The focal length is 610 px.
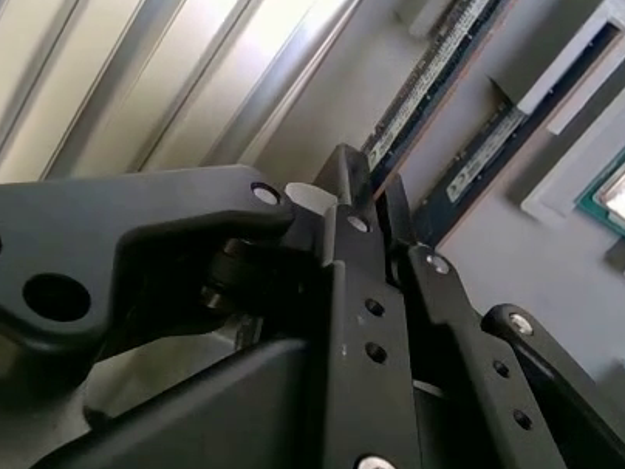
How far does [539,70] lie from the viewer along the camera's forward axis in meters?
0.156

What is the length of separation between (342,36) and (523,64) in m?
0.051

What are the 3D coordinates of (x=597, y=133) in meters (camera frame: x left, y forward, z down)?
(-0.083, 0.173, -0.029)

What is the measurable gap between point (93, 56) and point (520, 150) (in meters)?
0.125

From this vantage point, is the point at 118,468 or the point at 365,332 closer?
the point at 118,468

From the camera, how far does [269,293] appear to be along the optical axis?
11.3 cm

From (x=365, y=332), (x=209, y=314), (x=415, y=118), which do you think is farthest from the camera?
(x=415, y=118)

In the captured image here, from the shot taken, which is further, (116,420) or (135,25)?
(135,25)

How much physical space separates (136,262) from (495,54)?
0.127m

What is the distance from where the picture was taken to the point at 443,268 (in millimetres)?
129

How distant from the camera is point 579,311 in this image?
22.0 cm

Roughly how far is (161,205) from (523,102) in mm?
106

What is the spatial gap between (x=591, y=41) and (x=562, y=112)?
0.019 metres

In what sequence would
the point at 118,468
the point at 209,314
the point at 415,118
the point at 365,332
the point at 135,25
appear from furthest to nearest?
the point at 135,25, the point at 415,118, the point at 209,314, the point at 365,332, the point at 118,468

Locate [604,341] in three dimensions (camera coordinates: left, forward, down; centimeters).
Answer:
(-11.0, 22.7, 4.0)

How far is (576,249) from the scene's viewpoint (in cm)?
20.7

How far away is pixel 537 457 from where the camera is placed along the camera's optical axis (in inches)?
3.02

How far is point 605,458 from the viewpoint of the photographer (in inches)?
3.69

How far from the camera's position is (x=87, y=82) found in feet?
0.600

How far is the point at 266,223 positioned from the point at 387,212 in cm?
4.3

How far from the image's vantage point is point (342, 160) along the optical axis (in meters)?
0.151

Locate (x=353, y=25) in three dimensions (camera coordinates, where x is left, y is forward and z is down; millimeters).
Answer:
(-12, 169, -59)

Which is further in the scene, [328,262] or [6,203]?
[328,262]
